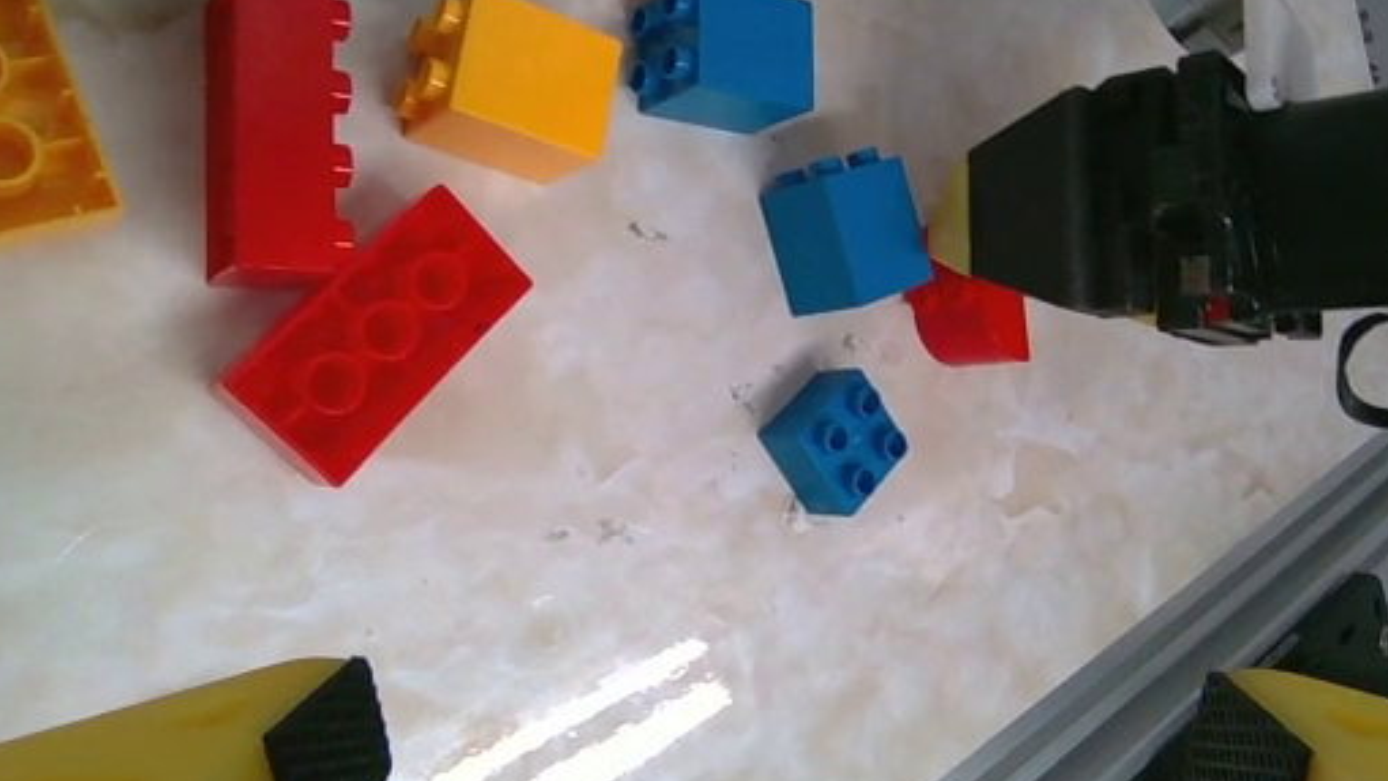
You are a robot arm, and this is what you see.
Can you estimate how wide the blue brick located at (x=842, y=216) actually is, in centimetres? About 4.3 cm.
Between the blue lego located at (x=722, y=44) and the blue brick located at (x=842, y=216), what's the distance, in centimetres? About 5.8 cm.
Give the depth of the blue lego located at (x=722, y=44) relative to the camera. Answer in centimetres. About 28.1 cm.
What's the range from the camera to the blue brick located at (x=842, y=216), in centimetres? About 30.1 cm.
